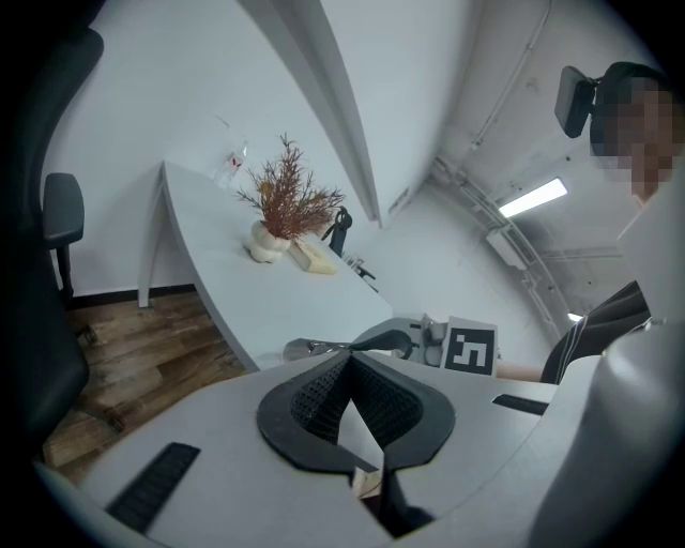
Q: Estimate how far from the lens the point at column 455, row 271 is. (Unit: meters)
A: approximately 3.132 meters
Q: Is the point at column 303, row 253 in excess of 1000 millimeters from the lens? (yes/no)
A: no
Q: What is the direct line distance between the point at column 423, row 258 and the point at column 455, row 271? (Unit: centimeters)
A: approximately 77.3 centimeters
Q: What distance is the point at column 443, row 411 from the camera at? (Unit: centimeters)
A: approximately 4.2 centimeters
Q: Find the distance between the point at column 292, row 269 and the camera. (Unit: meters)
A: approximately 0.491 meters
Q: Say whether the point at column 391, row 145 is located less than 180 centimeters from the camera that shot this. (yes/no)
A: yes
